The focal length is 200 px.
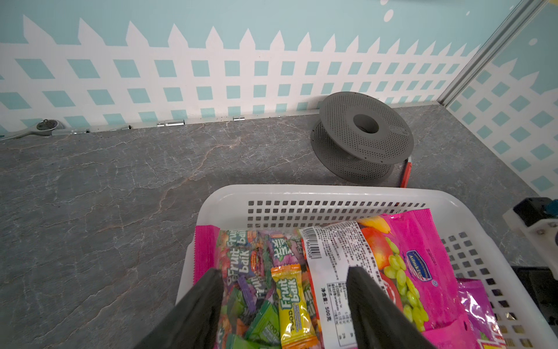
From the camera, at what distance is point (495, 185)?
0.459 meters

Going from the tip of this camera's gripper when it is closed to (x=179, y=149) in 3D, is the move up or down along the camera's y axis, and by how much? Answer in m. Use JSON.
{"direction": "up", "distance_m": 0.085}

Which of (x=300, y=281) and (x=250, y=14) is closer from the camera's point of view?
(x=300, y=281)

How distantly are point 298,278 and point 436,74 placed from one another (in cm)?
73.1

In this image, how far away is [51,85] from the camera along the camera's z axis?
32.5 centimetres

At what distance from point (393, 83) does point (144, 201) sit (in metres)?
0.668

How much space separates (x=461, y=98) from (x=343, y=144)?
60.7 centimetres

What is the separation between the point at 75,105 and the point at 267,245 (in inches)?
17.40

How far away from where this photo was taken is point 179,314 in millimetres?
65

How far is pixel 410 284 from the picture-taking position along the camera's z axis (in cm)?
18.1

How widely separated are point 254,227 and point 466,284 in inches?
9.78

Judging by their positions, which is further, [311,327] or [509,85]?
[509,85]

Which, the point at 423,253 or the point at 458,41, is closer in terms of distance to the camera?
the point at 423,253

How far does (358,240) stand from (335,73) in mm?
412

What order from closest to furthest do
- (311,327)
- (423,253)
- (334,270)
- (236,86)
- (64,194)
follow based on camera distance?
(311,327), (334,270), (423,253), (64,194), (236,86)

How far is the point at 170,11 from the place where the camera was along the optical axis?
0.304 m

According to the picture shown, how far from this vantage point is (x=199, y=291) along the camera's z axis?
77 mm

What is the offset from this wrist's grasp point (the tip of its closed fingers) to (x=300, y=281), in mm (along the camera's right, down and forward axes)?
(15, 39, 71)

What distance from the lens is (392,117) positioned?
42.8 cm

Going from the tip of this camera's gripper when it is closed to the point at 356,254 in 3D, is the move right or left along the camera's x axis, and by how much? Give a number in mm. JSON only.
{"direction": "right", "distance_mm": 71}

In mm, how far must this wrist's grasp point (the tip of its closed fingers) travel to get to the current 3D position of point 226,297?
87

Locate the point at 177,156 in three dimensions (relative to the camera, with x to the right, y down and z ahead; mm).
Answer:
(-193, -22, 360)

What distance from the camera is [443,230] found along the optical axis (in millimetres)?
280

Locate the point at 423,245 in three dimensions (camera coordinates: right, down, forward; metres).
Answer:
(0.157, 0.079, 0.216)

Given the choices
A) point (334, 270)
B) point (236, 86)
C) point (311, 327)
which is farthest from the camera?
point (236, 86)

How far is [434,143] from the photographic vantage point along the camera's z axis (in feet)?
1.685

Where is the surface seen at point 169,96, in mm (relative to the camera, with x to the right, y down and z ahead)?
(-231, -140, 399)
